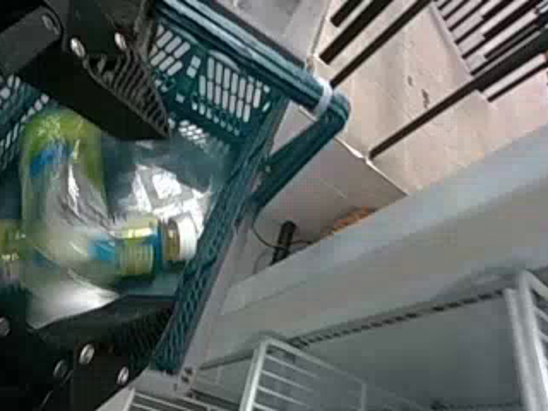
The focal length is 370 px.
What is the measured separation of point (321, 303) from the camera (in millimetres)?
361

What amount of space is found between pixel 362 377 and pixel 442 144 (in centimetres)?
141.7

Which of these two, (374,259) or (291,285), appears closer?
(374,259)

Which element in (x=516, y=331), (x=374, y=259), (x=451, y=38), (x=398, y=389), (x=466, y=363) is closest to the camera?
(x=516, y=331)

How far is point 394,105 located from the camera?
1.519 meters

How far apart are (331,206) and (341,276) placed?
3.689 ft

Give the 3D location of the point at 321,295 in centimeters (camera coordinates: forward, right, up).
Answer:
(34.7, 4.5, -8.5)

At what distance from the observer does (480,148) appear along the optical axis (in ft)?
6.518

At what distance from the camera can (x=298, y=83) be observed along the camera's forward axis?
0.189 m

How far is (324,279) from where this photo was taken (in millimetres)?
322

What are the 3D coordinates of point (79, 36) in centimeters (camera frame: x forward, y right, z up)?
(13.0, -6.5, 5.7)

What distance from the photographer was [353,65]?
1.131 m

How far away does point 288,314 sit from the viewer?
39.9cm

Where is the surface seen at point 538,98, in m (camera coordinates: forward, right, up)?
(3.760, 2.858, 1.160)

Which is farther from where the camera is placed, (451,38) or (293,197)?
(451,38)

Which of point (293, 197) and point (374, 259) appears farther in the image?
point (293, 197)

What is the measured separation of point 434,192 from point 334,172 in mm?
1028

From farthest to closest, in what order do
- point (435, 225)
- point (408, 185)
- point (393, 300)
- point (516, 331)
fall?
1. point (408, 185)
2. point (393, 300)
3. point (435, 225)
4. point (516, 331)

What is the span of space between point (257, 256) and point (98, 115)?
1.494 metres

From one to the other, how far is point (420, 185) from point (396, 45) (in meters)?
0.907

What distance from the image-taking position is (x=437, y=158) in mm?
1562

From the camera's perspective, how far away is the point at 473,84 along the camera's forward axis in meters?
0.972

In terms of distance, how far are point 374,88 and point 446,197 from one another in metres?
1.341
